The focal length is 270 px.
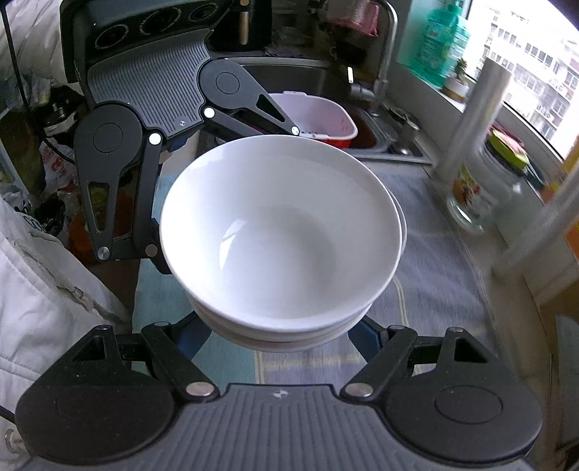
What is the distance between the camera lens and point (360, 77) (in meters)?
0.693

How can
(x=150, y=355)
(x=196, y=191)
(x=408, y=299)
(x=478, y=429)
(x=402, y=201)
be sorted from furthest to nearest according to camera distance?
1. (x=402, y=201)
2. (x=408, y=299)
3. (x=196, y=191)
4. (x=150, y=355)
5. (x=478, y=429)

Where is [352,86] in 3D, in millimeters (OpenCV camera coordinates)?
(159, -362, 507)

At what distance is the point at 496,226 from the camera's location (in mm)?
367

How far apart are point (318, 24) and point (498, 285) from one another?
107.1cm

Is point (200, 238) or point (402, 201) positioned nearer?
point (200, 238)

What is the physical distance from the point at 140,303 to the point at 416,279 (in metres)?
0.309

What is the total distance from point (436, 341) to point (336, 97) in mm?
861

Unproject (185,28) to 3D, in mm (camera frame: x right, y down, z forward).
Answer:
(-58, -134, 115)

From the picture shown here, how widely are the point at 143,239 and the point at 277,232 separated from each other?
0.075m

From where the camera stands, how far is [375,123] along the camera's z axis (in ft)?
1.716

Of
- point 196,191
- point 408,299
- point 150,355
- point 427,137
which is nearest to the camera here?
point 150,355

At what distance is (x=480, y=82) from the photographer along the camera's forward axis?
0.272 metres

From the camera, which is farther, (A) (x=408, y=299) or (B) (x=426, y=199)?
(B) (x=426, y=199)

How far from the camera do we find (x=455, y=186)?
1.173 ft

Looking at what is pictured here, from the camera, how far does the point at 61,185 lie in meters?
1.213

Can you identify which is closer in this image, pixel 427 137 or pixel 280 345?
pixel 280 345

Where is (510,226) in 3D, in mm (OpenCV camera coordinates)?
(393, -39, 335)

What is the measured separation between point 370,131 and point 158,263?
1.668 ft

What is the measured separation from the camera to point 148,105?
4.94 inches

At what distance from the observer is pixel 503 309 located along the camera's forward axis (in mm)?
273

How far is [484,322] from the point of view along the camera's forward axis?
26.1cm

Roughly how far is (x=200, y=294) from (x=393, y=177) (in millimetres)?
396
